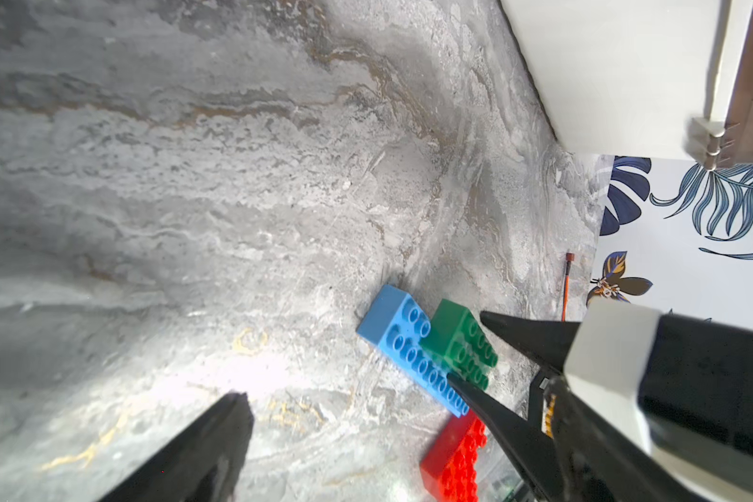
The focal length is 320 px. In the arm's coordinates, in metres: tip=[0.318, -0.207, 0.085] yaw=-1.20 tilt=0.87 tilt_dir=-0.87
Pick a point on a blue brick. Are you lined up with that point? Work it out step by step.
Blue brick: at (393, 326)
Spot straight below the gripper: (277, 326)
Error right in the image ~ 0.057 m
Error up in the image ~ -0.017 m
Image right, in the arm's axes = (cos(yaw), sin(yaw)) = (cos(-1.20), sin(-1.20)) = (0.362, -0.932)
Image up, in the arm's axes = (-sin(yaw), cos(yaw)) = (0.932, 0.362)
Move = error right * image right + error up * image up = 0.057 * (0.362, -0.932) + (-0.017) * (0.932, 0.362) = (0.005, -0.059) m
Goal = tip + move = (0.318, -0.207) + (0.005, -0.059) = (0.323, -0.266) m
Length of the move = sqrt(0.005**2 + (-0.059)**2) = 0.059 m
Lined up (within 0.02 m)? 0.059 >= 0.02, so no
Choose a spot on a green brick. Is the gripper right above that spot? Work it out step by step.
Green brick: at (457, 344)
Spot straight below the gripper: (277, 326)
Error right in the image ~ 0.094 m
Error up in the image ~ -0.037 m
Image right, in the arm's axes = (cos(yaw), sin(yaw)) = (cos(-1.20), sin(-1.20)) = (0.362, -0.932)
Image up, in the arm's axes = (-sin(yaw), cos(yaw)) = (0.932, 0.362)
Move = error right * image right + error up * image up = 0.094 * (0.362, -0.932) + (-0.037) * (0.932, 0.362) = (0.000, -0.101) m
Goal = tip + move = (0.318, -0.207) + (0.000, -0.101) = (0.318, -0.308) m
Length of the move = sqrt(0.000**2 + (-0.101)**2) = 0.101 m
Lined up (within 0.02 m)? 0.101 >= 0.02, so no
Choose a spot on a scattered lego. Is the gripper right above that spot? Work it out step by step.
Scattered lego: at (447, 466)
Spot straight below the gripper: (277, 326)
Error right in the image ~ 0.115 m
Error up in the image ~ -0.150 m
Image right, in the arm's axes = (cos(yaw), sin(yaw)) = (cos(-1.20), sin(-1.20)) = (0.362, -0.932)
Image up, in the arm's axes = (-sin(yaw), cos(yaw)) = (0.932, 0.362)
Move = error right * image right + error up * image up = 0.115 * (0.362, -0.932) + (-0.150) * (0.932, 0.362) = (-0.098, -0.161) m
Goal = tip + move = (0.318, -0.207) + (-0.098, -0.161) = (0.220, -0.368) m
Length of the move = sqrt((-0.098)**2 + (-0.161)**2) = 0.188 m
Lined up (within 0.02 m)? 0.188 >= 0.02, so no
